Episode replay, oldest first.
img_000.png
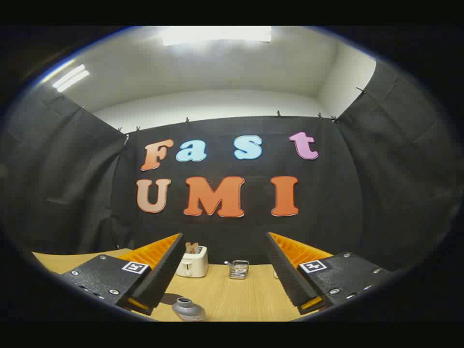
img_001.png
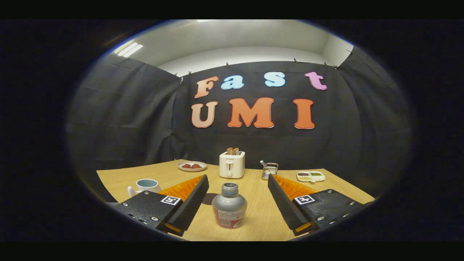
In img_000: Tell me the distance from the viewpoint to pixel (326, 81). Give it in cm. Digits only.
159.5

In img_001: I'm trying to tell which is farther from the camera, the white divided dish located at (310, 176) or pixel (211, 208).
white divided dish located at (310, 176)

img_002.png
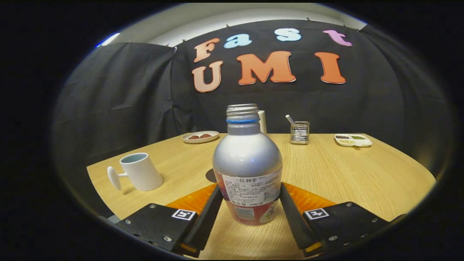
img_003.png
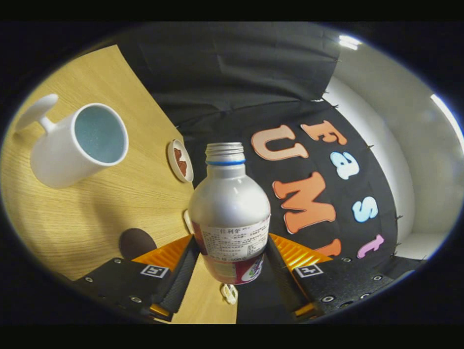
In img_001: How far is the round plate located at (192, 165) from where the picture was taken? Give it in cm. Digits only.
81.4

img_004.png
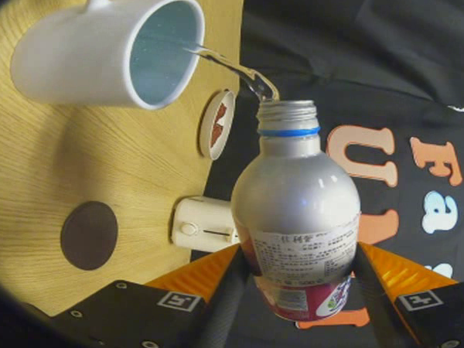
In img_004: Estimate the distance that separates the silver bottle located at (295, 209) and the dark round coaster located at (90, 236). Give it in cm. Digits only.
22.3

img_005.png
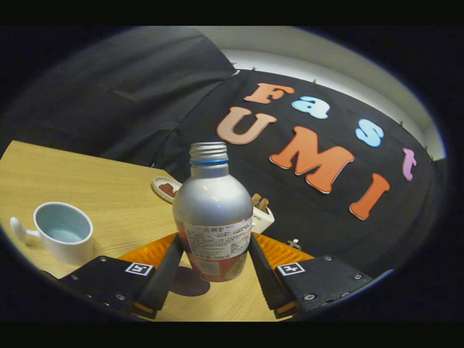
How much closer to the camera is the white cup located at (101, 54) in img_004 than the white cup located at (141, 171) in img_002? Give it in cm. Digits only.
16.2

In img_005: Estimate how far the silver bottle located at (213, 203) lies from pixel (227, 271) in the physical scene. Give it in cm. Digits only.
8.1

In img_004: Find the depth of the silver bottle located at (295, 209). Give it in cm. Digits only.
9.8

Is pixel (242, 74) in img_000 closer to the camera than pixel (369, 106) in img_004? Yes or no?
No.

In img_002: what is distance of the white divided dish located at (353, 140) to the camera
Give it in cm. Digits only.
40.1

